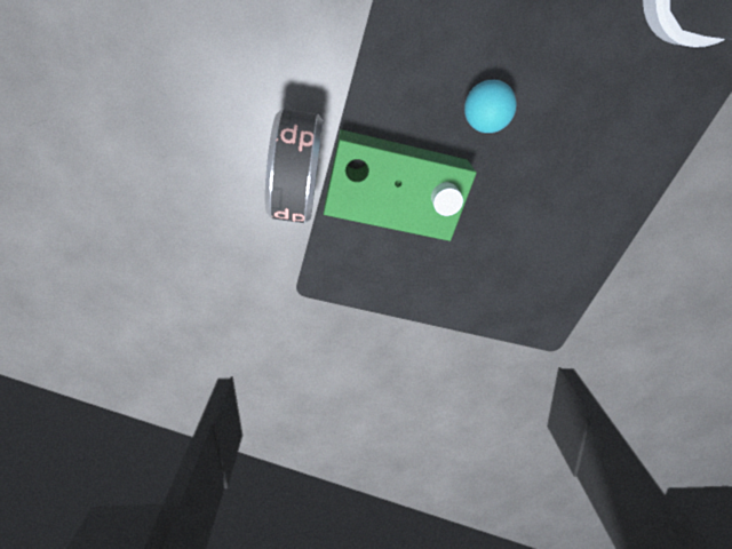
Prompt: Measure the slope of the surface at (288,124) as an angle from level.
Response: 64 deg.

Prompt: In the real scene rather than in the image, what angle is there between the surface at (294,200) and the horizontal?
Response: 15 deg.

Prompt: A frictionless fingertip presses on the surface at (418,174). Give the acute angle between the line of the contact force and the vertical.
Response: 0 deg.

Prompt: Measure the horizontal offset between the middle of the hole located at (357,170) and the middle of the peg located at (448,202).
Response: 3.1 inches.

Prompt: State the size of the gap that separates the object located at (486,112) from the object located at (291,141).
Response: 4.5 inches.

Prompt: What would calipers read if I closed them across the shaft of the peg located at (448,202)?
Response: 0.9 inches.

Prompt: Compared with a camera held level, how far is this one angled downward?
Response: 59 deg.

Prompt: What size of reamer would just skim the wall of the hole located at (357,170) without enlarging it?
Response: 0.8 inches.

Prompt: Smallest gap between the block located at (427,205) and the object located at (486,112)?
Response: 1.2 inches.

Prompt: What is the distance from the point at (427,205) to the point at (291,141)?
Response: 5.2 inches.

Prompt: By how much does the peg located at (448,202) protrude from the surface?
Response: 0.6 inches.

